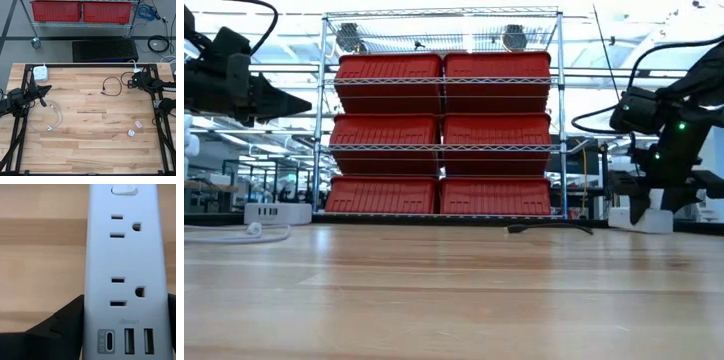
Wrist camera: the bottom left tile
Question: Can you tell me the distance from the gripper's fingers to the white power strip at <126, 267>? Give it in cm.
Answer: 3.1 centimetres.

